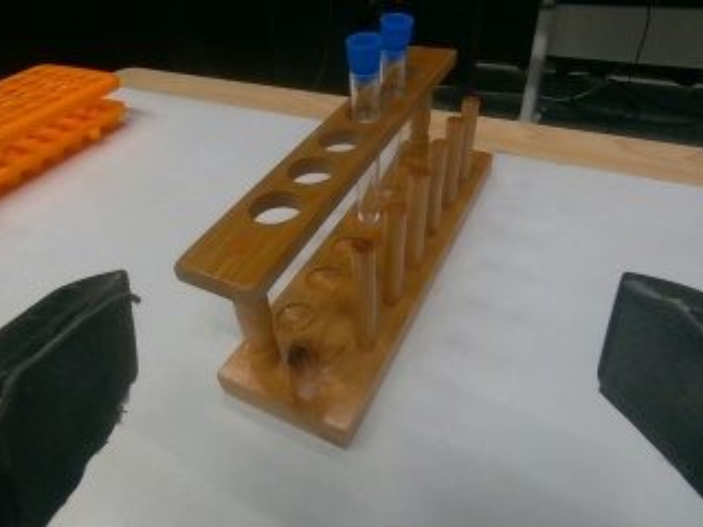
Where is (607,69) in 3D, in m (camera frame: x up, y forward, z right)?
(0.745, 1.889, 0.976)

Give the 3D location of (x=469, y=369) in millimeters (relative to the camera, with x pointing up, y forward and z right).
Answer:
(-50, 230, 55)

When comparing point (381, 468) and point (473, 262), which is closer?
point (381, 468)

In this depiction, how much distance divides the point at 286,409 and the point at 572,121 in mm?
1792

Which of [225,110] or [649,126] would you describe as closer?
[225,110]

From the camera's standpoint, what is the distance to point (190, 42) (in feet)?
4.998

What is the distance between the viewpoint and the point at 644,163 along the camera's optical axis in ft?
1.283

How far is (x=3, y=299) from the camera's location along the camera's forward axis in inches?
11.15

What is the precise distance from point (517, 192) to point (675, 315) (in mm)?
277

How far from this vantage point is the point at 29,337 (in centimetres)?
6.1

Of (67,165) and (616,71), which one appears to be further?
(616,71)

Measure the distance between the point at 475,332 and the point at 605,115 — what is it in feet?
5.868

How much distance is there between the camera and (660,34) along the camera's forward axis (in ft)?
4.596

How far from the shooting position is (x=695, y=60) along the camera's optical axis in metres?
1.412

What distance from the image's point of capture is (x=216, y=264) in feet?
0.548

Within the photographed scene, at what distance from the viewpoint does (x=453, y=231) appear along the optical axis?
29.1 centimetres

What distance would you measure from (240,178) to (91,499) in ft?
0.814

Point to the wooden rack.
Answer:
[337,225]
